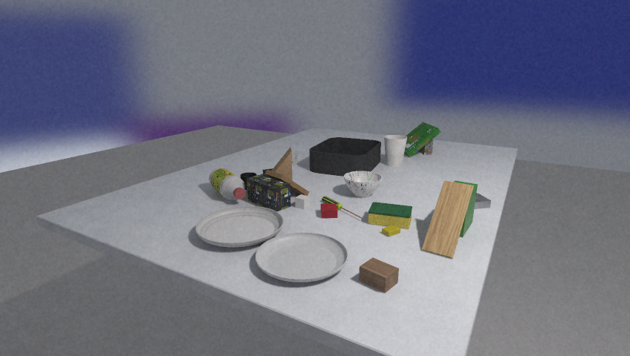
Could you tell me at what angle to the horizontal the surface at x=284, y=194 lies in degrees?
about 90 deg

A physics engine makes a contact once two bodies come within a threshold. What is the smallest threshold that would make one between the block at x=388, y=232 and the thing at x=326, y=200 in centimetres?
about 7.5 cm

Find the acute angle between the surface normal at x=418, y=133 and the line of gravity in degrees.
about 39 deg

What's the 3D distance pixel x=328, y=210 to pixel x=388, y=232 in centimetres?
about 16.5 cm

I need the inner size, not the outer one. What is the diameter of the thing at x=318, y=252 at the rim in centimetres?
about 17.6 cm

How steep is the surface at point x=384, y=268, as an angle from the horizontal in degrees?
about 0 deg

